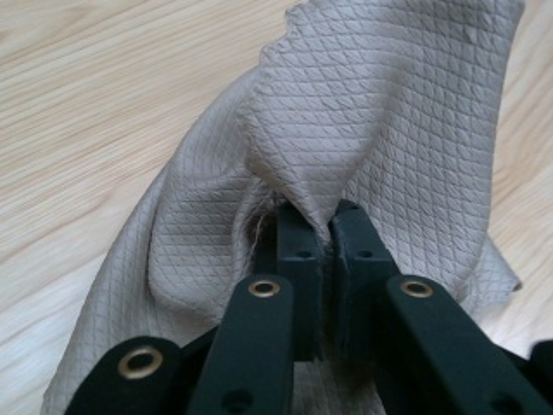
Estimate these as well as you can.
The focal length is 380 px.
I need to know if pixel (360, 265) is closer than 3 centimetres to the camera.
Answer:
Nope.
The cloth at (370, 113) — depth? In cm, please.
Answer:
8.8 centimetres.
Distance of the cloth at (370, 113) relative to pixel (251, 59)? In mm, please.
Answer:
92 millimetres.
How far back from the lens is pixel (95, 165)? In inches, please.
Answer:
5.1 inches.
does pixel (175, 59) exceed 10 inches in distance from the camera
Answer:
Nope.
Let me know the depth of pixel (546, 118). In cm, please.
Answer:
16.5 centimetres.
